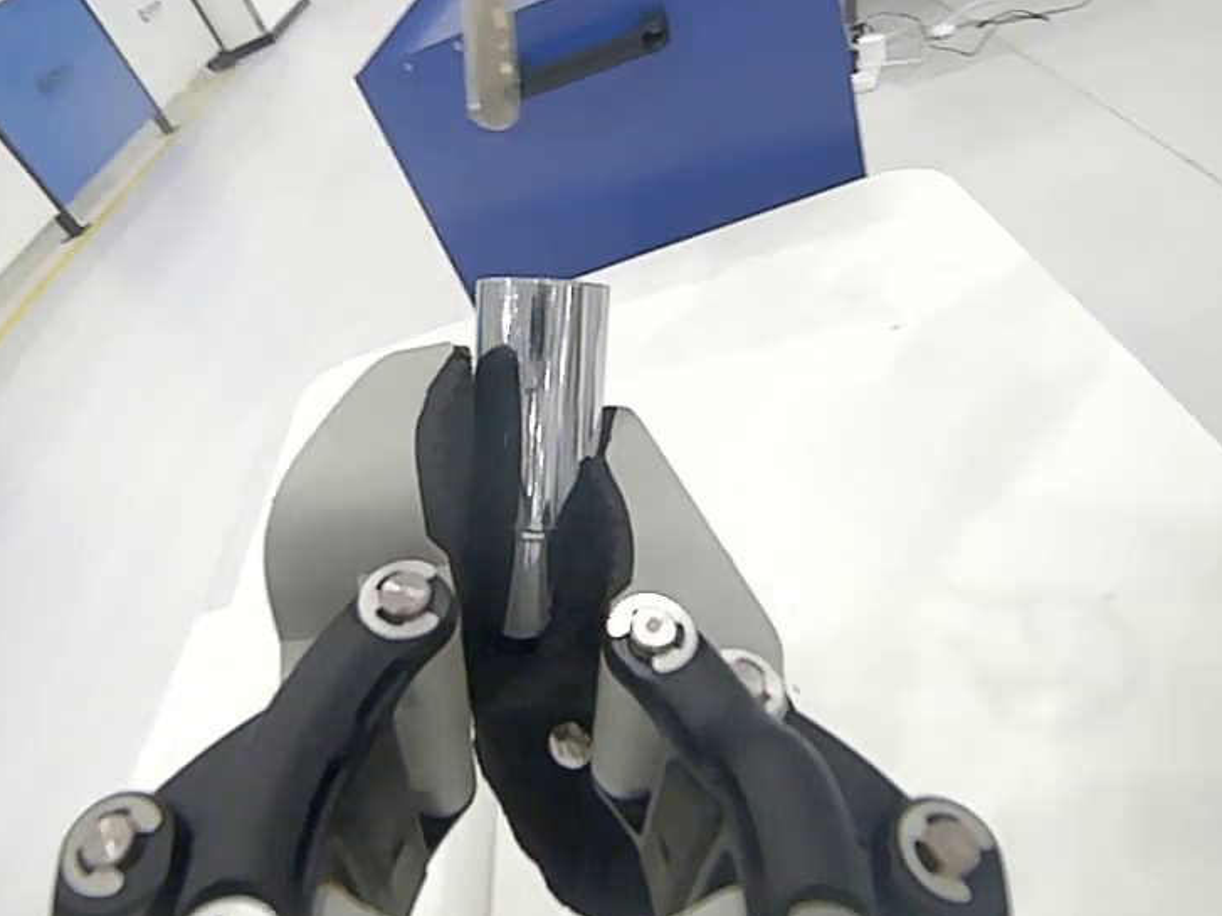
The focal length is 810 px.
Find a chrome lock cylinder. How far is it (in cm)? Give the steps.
Location: (543, 360)
Edge pixels: (542, 278), (542, 627)
Size in pixels = 627 − 278 = 349 px
Real size ≈ 5.0 cm
Depth = focal length × real size / size in pixels = 810 × 5.0 / 349 = 11.6 cm
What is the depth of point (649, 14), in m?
0.641
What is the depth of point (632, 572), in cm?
9.9
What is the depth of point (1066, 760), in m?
0.306
